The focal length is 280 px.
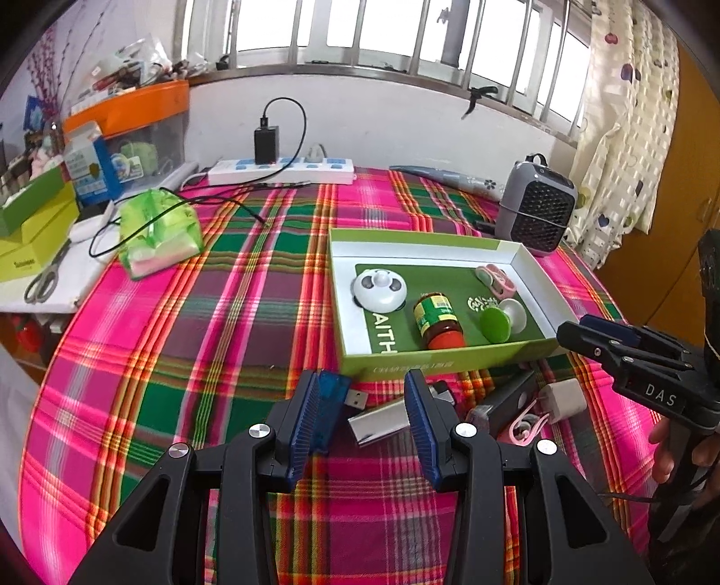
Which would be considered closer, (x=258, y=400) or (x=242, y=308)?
(x=258, y=400)

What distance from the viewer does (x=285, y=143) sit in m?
0.55

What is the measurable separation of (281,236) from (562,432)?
0.34m

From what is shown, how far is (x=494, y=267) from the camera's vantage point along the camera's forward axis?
283mm

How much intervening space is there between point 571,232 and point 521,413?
0.63 m

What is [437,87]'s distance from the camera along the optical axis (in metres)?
0.48

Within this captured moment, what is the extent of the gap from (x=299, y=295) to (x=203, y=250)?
0.440ft

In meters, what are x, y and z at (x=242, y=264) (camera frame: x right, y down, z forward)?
(-0.118, -0.042, 0.263)

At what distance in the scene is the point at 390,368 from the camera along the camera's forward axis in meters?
0.18

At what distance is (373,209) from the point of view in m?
0.36

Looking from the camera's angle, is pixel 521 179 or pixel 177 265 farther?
pixel 521 179

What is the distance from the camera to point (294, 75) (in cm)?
44.1

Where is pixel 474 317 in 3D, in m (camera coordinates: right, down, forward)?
(0.109, 0.011, 0.247)

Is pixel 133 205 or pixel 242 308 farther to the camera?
pixel 133 205

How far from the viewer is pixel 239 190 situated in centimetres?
39.1

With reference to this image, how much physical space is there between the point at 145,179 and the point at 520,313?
0.66m

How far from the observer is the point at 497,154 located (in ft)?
1.99

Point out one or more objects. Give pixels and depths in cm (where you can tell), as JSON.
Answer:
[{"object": "blue USB stick", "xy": [333, 395], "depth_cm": 16.6}, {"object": "pink cable", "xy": [524, 427]}, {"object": "green tissue pack", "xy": [157, 231], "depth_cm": 22.2}, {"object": "white panda gadget", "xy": [379, 290], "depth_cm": 23.0}, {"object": "green-rimmed tray", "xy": [418, 238], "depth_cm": 28.0}, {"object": "red lid", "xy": [447, 340], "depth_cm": 19.1}]
